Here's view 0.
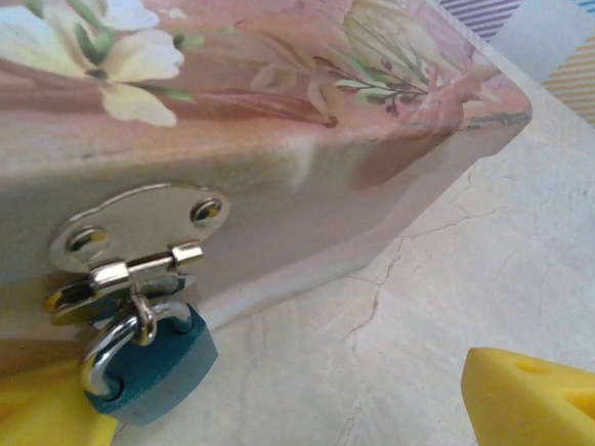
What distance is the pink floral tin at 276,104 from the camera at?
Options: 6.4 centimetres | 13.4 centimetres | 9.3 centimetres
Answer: 6.4 centimetres
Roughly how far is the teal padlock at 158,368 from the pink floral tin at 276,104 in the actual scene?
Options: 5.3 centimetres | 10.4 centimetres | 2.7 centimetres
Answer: 5.3 centimetres
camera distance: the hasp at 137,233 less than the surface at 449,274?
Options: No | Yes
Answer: Yes
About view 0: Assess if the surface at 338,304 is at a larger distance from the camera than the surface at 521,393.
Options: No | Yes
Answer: Yes
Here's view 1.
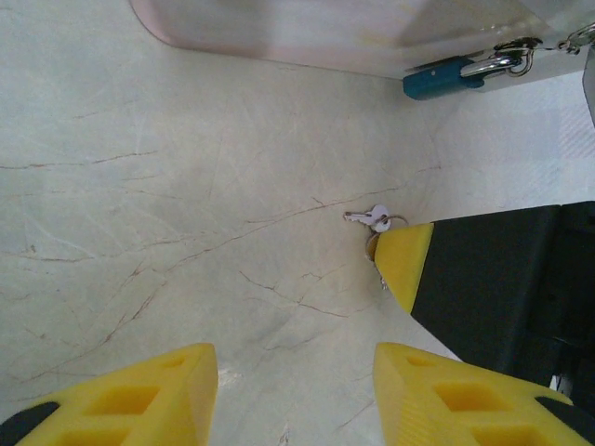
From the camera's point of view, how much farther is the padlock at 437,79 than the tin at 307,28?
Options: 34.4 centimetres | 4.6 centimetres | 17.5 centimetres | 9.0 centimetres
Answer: 4.6 centimetres
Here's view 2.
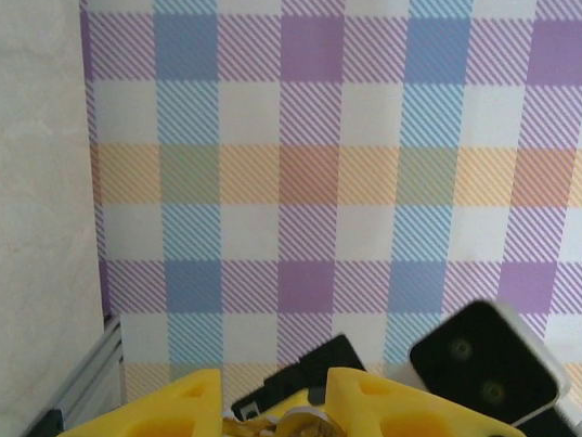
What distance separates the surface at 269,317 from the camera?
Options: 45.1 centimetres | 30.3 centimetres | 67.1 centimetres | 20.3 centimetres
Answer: 67.1 centimetres
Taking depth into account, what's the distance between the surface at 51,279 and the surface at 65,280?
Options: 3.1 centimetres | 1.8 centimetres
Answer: 3.1 centimetres
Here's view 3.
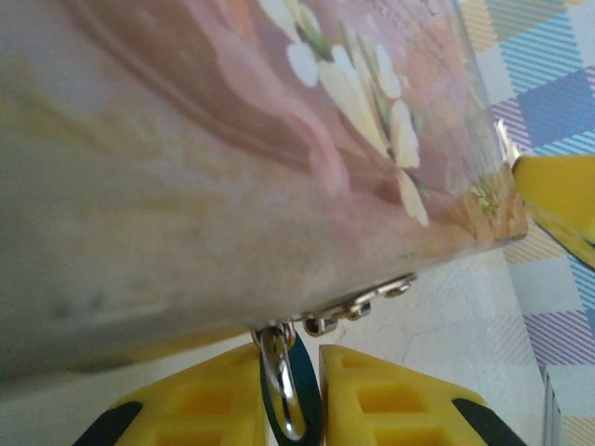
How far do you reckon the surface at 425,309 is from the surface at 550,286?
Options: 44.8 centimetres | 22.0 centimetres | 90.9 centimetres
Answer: 44.8 centimetres
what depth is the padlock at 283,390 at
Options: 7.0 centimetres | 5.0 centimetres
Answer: 7.0 centimetres
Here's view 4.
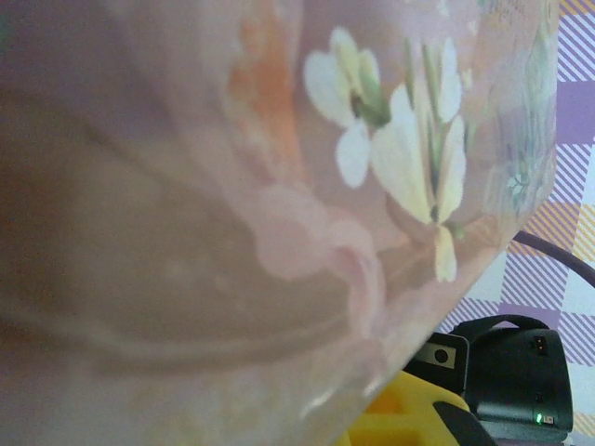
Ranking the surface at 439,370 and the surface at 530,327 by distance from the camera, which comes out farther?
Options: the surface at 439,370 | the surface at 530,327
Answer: the surface at 530,327
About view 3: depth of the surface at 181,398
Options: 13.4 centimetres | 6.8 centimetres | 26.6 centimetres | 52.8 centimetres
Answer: 6.8 centimetres
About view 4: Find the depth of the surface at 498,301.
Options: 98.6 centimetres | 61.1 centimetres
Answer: 61.1 centimetres
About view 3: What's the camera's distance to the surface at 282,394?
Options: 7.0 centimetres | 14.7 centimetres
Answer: 7.0 centimetres
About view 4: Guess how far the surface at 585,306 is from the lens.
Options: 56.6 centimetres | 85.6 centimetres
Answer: 56.6 centimetres
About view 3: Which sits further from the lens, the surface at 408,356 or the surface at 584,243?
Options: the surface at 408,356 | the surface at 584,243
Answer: the surface at 408,356
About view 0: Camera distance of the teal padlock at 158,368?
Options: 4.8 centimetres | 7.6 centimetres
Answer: 7.6 centimetres
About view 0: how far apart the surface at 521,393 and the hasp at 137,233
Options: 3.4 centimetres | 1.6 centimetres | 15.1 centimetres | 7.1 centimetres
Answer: 7.1 centimetres
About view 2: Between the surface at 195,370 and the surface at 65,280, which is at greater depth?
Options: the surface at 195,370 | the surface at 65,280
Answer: the surface at 195,370
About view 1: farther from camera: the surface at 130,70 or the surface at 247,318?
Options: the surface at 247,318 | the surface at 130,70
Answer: the surface at 247,318
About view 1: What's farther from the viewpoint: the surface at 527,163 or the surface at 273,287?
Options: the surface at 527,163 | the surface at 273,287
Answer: the surface at 527,163
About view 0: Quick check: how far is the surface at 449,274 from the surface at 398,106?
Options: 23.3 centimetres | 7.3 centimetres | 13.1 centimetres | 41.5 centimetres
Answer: 13.1 centimetres
